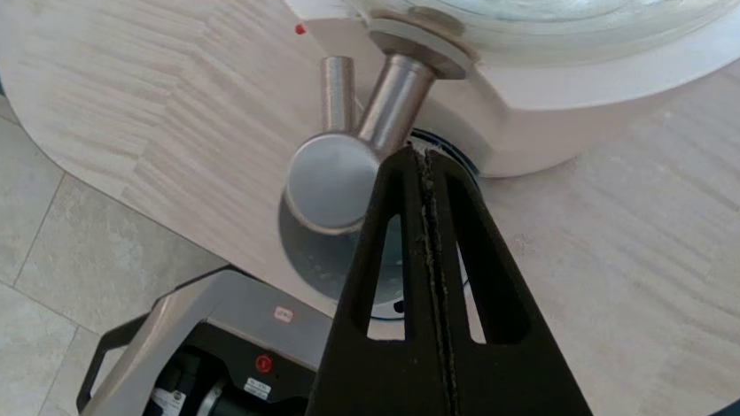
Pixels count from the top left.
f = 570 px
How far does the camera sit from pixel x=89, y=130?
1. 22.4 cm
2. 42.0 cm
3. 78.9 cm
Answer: 2
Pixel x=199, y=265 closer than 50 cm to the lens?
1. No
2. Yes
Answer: 1
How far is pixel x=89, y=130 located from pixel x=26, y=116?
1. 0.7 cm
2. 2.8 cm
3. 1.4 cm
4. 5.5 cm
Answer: 4
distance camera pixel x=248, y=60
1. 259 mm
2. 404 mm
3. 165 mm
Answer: 2
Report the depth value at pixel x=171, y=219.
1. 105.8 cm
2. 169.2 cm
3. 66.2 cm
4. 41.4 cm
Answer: 4
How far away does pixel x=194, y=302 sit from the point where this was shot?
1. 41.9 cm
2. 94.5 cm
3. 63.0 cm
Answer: 2
